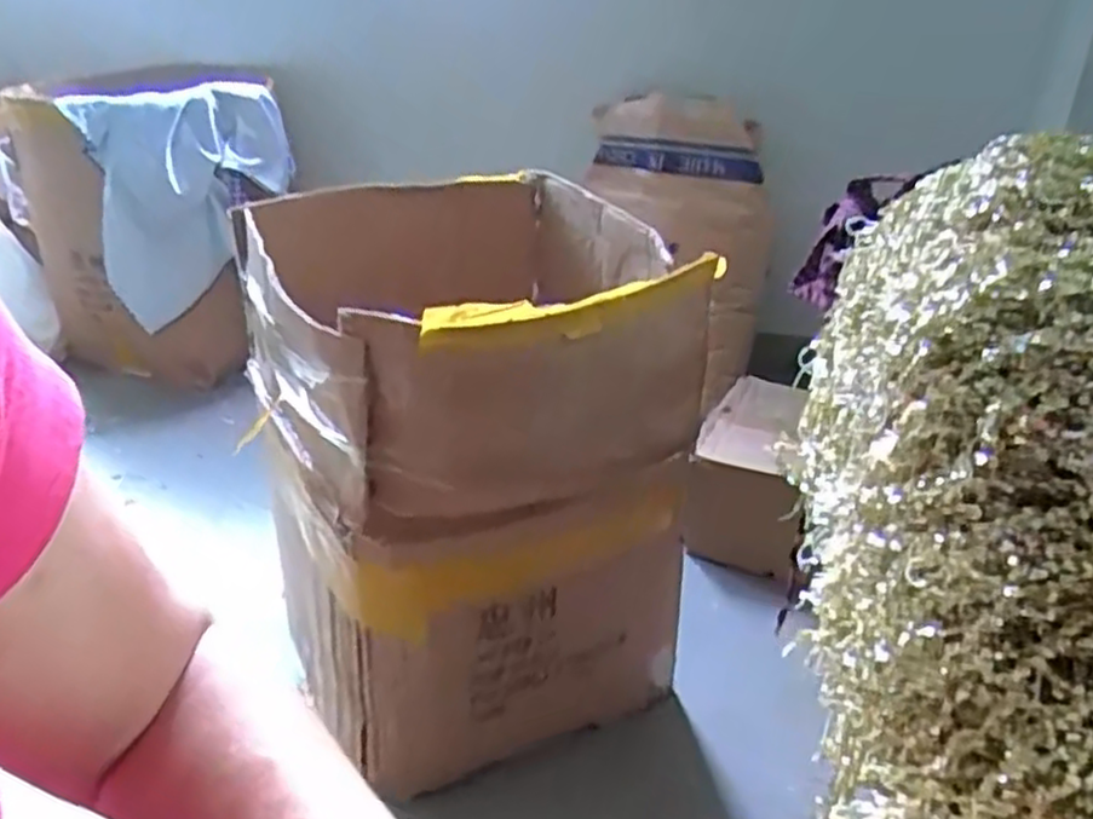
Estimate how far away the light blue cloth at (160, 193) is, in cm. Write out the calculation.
Opposite edges: (79, 94), (154, 335)
True size ≈ 48.0 cm
Apparent size = √((154 − 79)² + (335 − 94)²) = 252 px
Focal length ≈ 860 px
Distance = focal length × true size ÷ apparent size = 860 × 48.0 ÷ 252 = 163.8 cm
